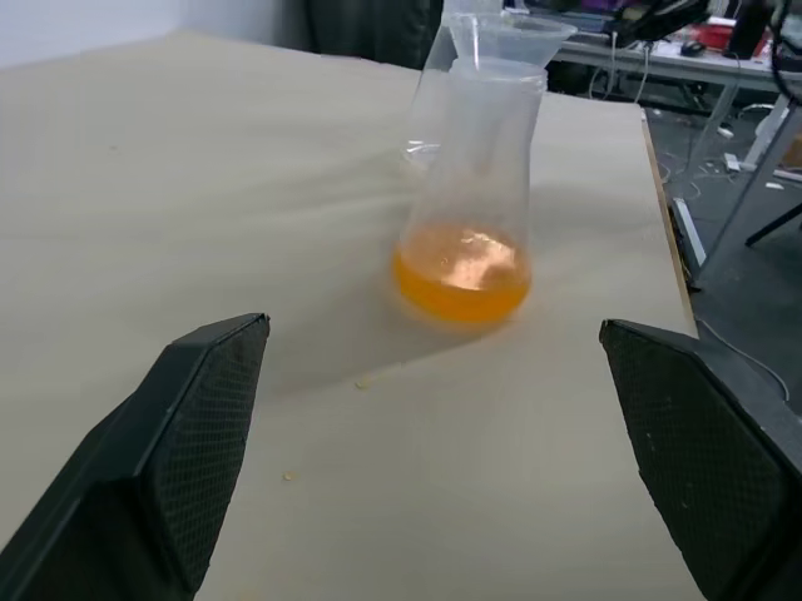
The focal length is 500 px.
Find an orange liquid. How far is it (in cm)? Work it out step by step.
Position in the image: (466, 274)
Endpoints: (392, 266), (530, 281)
Apparent size = sqrt((530 - 392)**2 + (281 - 266)**2) = 139 px
True size ~ 7.6 cm
Distance = focal length * true size / apparent size = 500 * 7.6 / 139 = 27.3 cm
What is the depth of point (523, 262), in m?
0.266
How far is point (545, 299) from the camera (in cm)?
27.8
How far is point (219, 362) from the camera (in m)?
0.075
